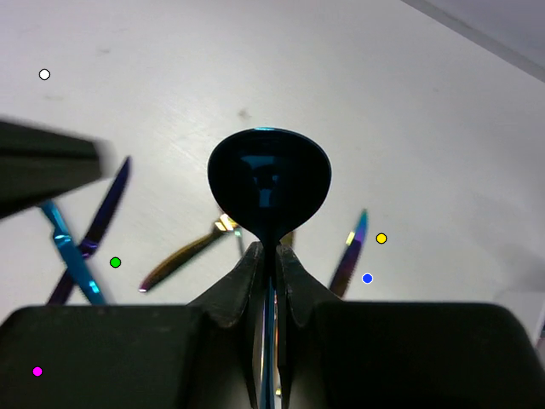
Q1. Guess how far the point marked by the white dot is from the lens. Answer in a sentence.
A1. The camera sees the point marked by the white dot at a depth of 40.3 cm.

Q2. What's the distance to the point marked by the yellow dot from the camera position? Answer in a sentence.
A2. The point marked by the yellow dot has a depth from the camera of 37.3 cm.

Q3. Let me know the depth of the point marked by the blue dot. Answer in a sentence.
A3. The depth of the point marked by the blue dot is 36.3 cm.

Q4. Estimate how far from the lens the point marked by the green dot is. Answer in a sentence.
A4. The camera is separated from the point marked by the green dot by 35.9 cm.

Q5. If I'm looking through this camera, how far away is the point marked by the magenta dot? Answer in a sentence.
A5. By my estimate, the point marked by the magenta dot is 3.0 cm from the camera.

